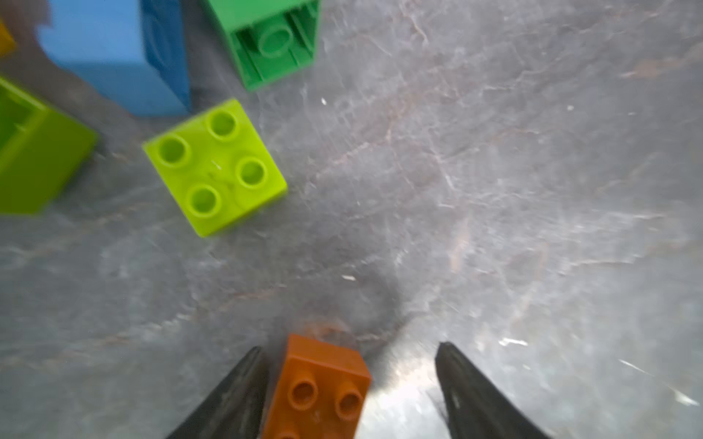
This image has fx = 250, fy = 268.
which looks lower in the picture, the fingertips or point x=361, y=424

point x=361, y=424

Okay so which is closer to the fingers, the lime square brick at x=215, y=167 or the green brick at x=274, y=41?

lime square brick

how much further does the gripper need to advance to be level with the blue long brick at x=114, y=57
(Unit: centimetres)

1.3

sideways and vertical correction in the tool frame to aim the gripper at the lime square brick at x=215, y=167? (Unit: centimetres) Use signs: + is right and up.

-4.3, 6.7

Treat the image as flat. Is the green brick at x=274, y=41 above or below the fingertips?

above

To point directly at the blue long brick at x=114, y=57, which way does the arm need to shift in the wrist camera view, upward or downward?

up

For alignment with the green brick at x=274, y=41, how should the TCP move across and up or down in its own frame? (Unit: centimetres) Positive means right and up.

-2.7, 10.2

